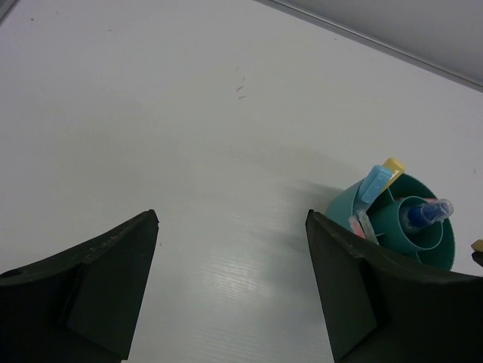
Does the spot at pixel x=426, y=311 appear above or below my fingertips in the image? In the image, the spot at pixel x=426, y=311 is below the fingertips.
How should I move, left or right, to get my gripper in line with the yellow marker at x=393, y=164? right
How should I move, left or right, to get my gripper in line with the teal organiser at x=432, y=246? right
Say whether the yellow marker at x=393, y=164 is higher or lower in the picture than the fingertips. The yellow marker at x=393, y=164 is higher in the picture.
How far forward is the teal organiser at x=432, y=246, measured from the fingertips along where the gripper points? Close to 0.073 m.
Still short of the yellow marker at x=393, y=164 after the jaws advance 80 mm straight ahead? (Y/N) Y
